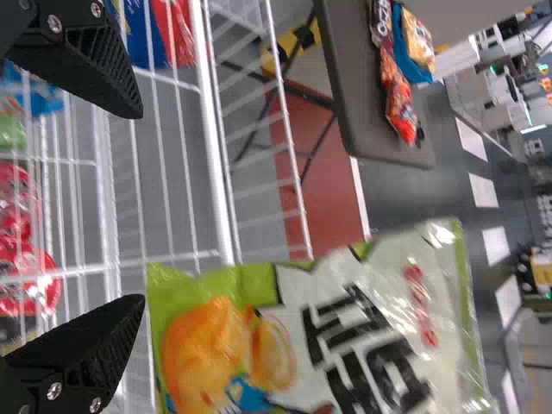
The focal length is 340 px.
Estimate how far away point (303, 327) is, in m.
0.208
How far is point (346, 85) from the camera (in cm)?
100.5
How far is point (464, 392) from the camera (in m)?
0.177
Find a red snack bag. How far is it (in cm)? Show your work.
Pixel: (401, 116)
Edges: (394, 84), (408, 144)
Apparent span = √((408 − 394)² + (144 − 84)²) = 62 px
Actual span ≈ 21.5 cm
Depth = focal length × actual span / apparent span = 340 × 21.5 / 62 = 117.9 cm
